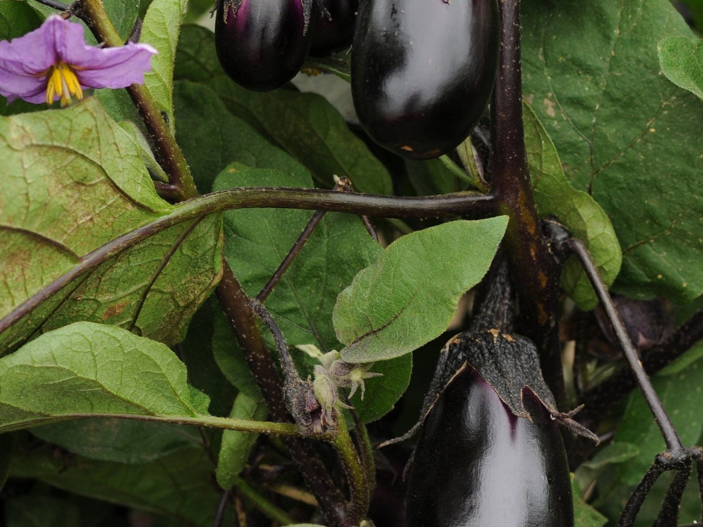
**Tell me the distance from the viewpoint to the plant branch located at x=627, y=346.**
468 mm

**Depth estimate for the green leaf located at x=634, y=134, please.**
502 mm

